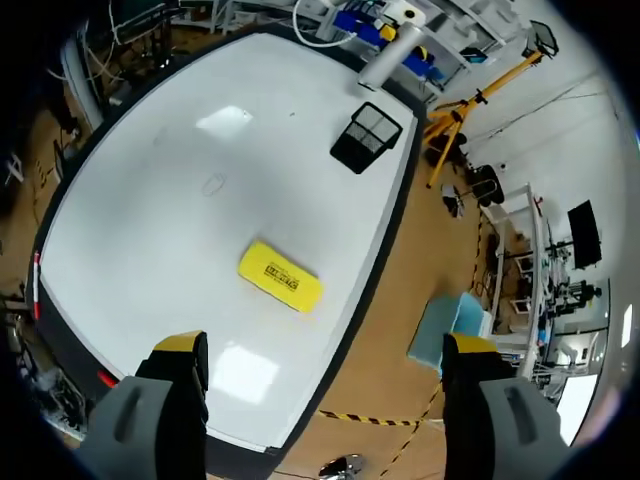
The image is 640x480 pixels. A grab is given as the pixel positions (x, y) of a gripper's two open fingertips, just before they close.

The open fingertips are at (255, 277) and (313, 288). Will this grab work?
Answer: No

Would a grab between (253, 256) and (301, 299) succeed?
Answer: No

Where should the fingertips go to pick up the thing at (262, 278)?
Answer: [[265, 301], [292, 257]]

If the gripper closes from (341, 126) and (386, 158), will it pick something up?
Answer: Yes

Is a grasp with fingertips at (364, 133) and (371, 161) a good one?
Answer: Yes

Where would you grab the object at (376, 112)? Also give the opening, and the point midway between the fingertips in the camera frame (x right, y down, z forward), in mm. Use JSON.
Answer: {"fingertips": [[341, 126], [387, 157]], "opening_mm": 90, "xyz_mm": [63, -165, 306]}

